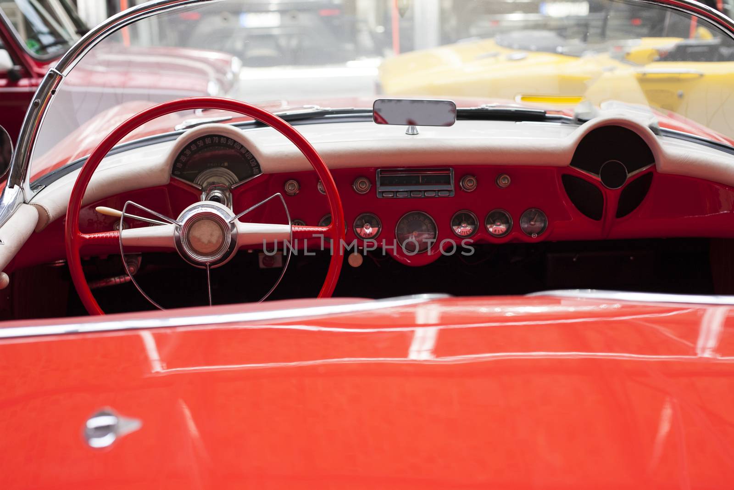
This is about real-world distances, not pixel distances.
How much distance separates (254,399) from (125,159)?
4.11 ft

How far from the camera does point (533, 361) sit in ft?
3.04

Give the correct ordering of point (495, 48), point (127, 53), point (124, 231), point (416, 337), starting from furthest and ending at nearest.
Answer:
point (495, 48)
point (127, 53)
point (124, 231)
point (416, 337)

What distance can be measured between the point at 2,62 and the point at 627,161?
3.92 meters

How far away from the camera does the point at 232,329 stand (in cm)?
103

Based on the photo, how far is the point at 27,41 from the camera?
4250 mm

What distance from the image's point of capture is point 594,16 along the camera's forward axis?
2.59m

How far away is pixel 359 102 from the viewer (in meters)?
2.33

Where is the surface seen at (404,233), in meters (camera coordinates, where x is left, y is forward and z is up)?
(-0.13, 2.09, 0.04)

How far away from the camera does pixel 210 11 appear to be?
95.0 inches

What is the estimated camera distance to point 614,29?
257 cm

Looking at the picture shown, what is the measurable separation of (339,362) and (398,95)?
1437 mm

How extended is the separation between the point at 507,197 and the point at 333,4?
2021 mm

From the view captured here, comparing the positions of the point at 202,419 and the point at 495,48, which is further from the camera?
the point at 495,48

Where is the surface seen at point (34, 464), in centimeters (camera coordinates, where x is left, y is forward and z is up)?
(42, 79, -27)

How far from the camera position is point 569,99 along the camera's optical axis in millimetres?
2330

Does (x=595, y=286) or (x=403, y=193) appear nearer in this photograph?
(x=403, y=193)

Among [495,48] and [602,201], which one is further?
[495,48]

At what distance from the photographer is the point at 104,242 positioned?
63.9 inches

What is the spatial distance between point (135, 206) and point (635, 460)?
148 centimetres

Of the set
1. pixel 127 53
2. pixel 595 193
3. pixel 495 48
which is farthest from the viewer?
pixel 495 48

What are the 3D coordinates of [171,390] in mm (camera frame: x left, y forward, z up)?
(276, 888, -205)

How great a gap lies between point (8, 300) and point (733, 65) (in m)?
2.59
